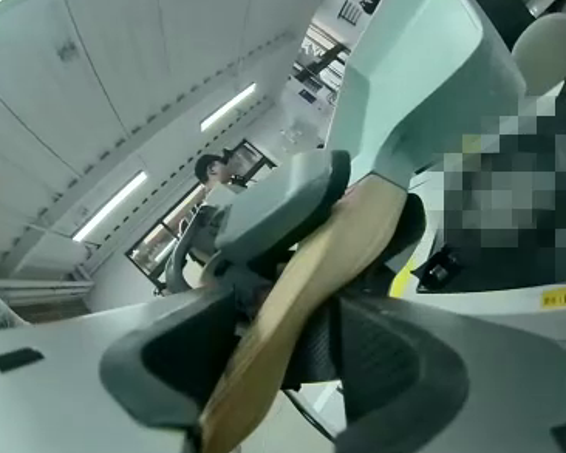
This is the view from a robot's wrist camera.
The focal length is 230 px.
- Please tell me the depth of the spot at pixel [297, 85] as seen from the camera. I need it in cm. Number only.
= 387.2
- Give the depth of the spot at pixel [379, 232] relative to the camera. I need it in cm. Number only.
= 9.6
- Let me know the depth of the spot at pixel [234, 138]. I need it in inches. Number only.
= 157.7
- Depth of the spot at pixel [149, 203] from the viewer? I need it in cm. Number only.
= 375.8
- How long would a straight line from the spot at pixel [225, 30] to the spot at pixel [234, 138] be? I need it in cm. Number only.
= 203.2
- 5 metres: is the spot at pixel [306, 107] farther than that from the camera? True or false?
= false
